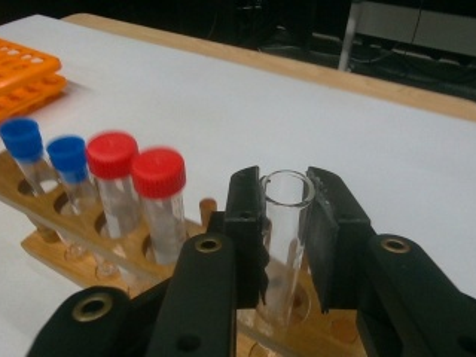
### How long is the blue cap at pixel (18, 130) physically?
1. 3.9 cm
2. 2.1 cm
2

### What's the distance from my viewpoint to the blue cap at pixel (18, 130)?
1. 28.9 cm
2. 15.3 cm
2

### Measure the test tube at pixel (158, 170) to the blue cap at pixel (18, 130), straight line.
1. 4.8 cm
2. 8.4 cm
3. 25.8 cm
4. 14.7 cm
2

